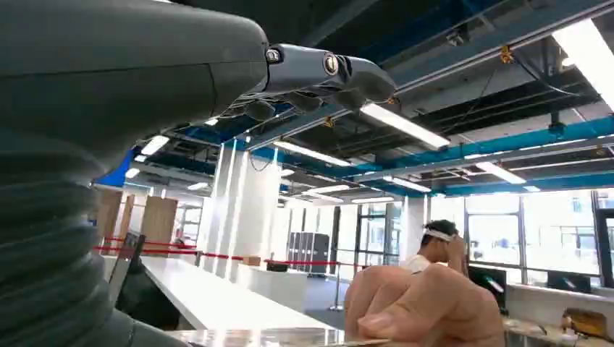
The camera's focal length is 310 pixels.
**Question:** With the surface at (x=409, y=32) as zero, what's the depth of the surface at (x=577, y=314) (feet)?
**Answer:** Approximately -1.6 feet.

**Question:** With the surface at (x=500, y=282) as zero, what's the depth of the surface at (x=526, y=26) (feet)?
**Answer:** Approximately -1.2 feet.

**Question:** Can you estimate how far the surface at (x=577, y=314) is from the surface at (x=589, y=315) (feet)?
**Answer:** Approximately 0.2 feet.

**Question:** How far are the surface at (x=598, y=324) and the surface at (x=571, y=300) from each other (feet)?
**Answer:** Approximately 0.6 feet.

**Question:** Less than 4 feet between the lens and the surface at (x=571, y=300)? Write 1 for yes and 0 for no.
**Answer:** 0

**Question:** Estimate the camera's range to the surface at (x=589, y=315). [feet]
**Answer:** Approximately 6.6 feet.

